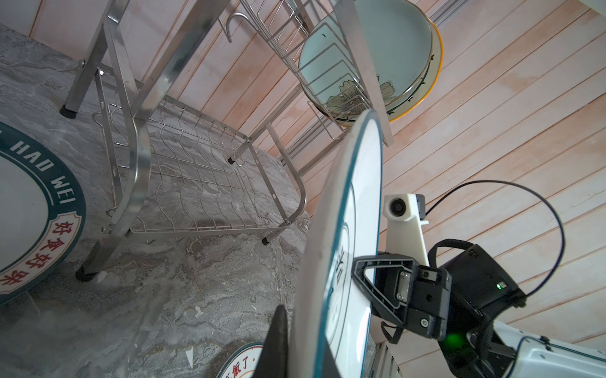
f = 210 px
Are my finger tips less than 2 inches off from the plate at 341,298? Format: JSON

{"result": false}

